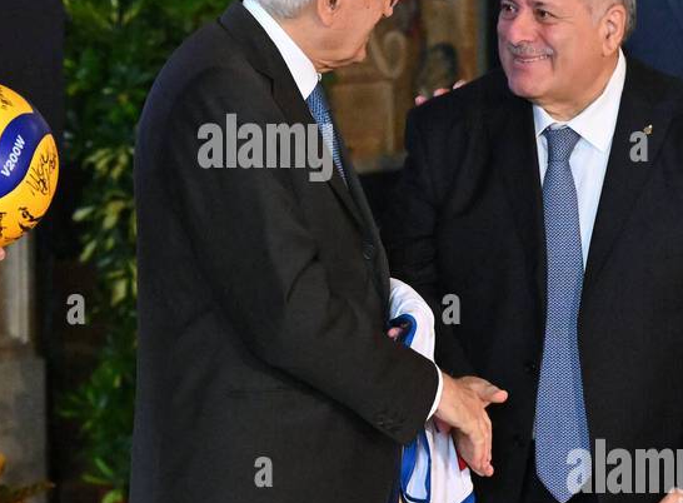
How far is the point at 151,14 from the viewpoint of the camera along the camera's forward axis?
1018cm

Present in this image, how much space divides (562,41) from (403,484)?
698 millimetres

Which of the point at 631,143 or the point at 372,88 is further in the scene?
the point at 372,88

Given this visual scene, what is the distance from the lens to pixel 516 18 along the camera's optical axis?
6.06m

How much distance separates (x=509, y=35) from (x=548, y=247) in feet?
1.09

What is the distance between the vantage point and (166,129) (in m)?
5.49

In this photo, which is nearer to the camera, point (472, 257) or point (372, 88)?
point (472, 257)

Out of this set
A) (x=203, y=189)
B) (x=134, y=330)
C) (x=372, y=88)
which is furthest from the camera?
(x=372, y=88)

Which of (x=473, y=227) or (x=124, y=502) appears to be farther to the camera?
(x=124, y=502)

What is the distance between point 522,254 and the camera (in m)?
6.13

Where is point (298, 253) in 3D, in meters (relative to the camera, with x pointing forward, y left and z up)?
(5.39, 0.06, 0.00)

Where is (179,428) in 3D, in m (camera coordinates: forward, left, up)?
(5.61, 0.22, -0.24)

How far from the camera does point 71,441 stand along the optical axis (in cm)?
1161

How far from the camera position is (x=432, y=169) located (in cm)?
630

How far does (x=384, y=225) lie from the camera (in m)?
6.41

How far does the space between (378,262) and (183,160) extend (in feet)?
1.35

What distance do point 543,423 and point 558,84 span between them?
19.8 inches

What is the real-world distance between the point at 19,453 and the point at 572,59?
17.6 feet

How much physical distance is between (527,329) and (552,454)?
20cm

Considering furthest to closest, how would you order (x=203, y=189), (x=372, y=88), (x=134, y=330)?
(x=372, y=88)
(x=134, y=330)
(x=203, y=189)

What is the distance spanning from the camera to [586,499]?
19.8 feet

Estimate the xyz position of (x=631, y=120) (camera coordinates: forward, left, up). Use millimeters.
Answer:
(6121, -434, 196)

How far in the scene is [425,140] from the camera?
6322mm
